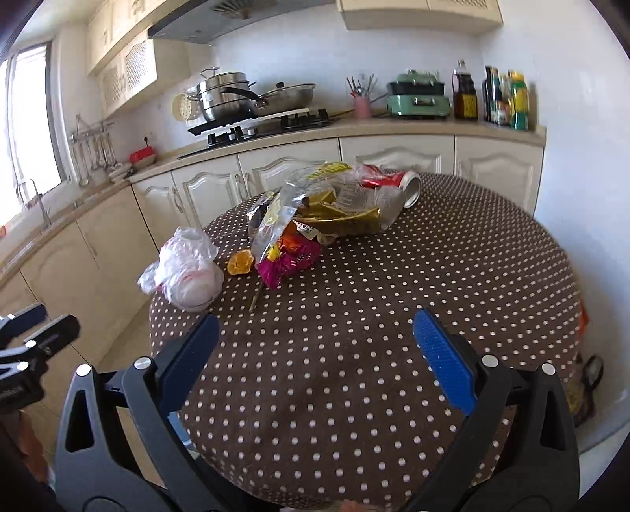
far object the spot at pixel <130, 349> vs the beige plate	not in the image
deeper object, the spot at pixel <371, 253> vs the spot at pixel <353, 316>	the spot at pixel <371, 253>
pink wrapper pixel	<289, 261>
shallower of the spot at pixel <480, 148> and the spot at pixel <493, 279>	the spot at pixel <493, 279>
